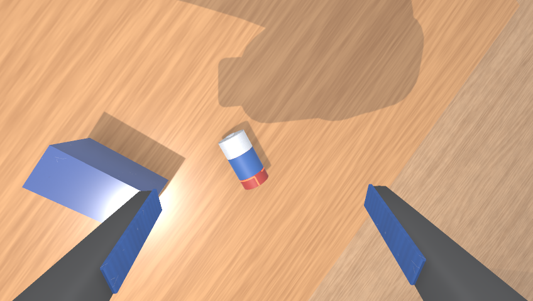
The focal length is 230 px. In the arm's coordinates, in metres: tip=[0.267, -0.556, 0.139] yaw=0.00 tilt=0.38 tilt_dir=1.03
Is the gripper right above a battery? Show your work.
Battery: pixel (244, 160)
Where the gripper would land: (238, 157)
Error right in the picture ≈ 0.004 m
Error up in the picture ≈ -0.003 m
Picture right, in the arm's axes = (cos(yaw), sin(yaw)) = (cos(0.00), sin(0.00)) = (1.000, 0.000)
Picture up, in the arm's axes = (-sin(yaw), cos(yaw)) = (0.000, 1.000)
Move = error right × picture right + error up × picture up = 0.004 × (1.000, 0.000) + (-0.003) × (0.000, 1.000) = (0.004, -0.003) m
Goal = tip + move = (0.267, -0.556) + (0.004, -0.003) = (0.271, -0.559) m
Length of the move = √(0.004² + (-0.003)²) = 0.005 m
Lined up (within 0.02 m)? 0.005 < 0.02, so yes
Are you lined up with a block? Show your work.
Block: pixel (90, 178)
Where the gripper would land: (238, 157)
Error right in the picture ≈ -0.103 m
Error up in the picture ≈ -0.004 m
Picture right, in the arm's axes = (cos(yaw), sin(yaw)) = (cos(0.00), sin(0.00)) = (1.000, 0.000)
Picture up, in the arm's axes = (-sin(yaw), cos(yaw)) = (0.000, 1.000)
Move = error right × picture right + error up × picture up = -0.103 × (1.000, 0.000) + (-0.004) × (0.000, 1.000) = (-0.103, -0.004) m
Goal = tip + move = (0.267, -0.556) + (-0.103, -0.004) = (0.164, -0.560) m
Length of the move = √((-0.103)² + (-0.004)²) = 0.103 m
Lined up (within 0.02 m)? 0.103 ≥ 0.02, so no
